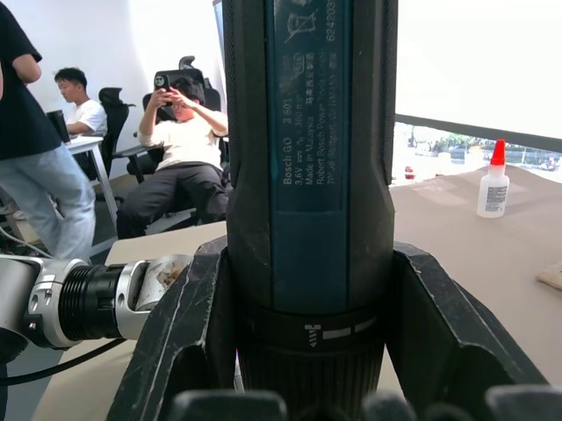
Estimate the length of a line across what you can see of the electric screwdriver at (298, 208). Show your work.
Physical span: about 3.4 cm
Edge pixels: (228, 208), (392, 208)
Span in the image = 392 - 228 = 164 px
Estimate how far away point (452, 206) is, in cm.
58.6
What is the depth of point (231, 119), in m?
0.069
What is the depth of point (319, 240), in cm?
6.6
